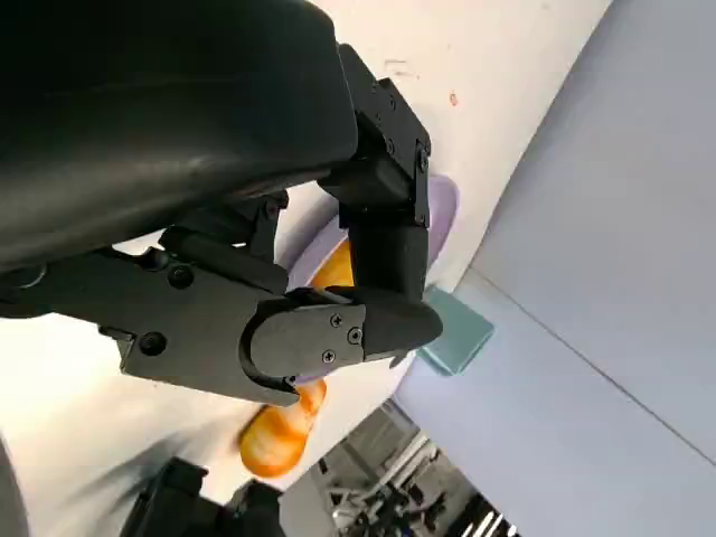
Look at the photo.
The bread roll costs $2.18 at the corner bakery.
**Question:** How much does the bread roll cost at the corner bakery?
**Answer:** The bread roll costs $2.18.

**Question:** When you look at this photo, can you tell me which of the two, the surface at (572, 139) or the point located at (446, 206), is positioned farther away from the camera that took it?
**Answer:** the surface at (572, 139)

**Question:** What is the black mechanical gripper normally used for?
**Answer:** Grasping and moving objects

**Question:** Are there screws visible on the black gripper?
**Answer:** Yes, several screws can be seen on it.

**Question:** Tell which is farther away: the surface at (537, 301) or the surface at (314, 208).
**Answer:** the surface at (537, 301)

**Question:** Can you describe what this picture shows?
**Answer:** A black robotic gripper reaches over a white surface with a purple dish, an orange-and-white bread-like item and a green object, next to a pale wall or panel.

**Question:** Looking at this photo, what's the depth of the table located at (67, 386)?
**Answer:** approximately 8.2 inches

